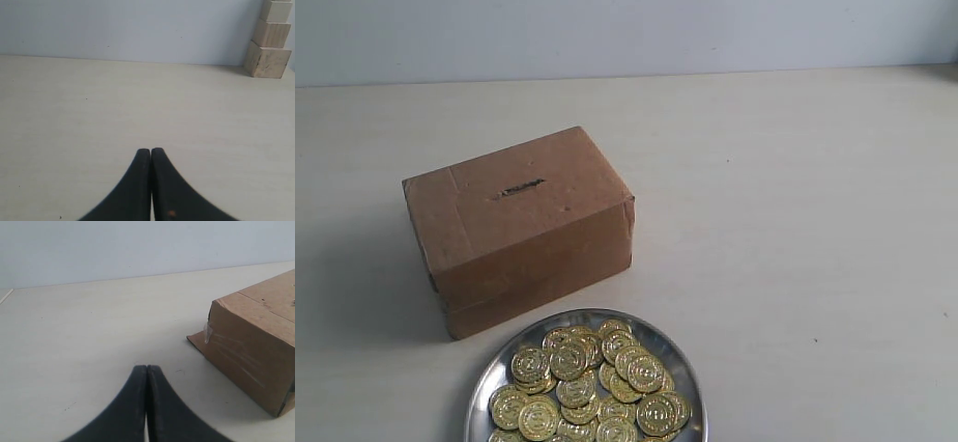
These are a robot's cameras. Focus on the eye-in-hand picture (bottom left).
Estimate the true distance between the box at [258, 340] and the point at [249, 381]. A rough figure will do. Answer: 6 centimeters
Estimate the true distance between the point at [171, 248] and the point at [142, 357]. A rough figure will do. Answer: 35 centimeters
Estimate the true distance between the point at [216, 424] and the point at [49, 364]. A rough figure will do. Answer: 27 centimeters
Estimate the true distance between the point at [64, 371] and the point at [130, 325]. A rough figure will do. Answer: 15 centimeters
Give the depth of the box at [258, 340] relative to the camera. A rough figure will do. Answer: 26 centimeters
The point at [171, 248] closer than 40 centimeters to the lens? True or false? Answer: false
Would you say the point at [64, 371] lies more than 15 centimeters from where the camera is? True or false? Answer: true
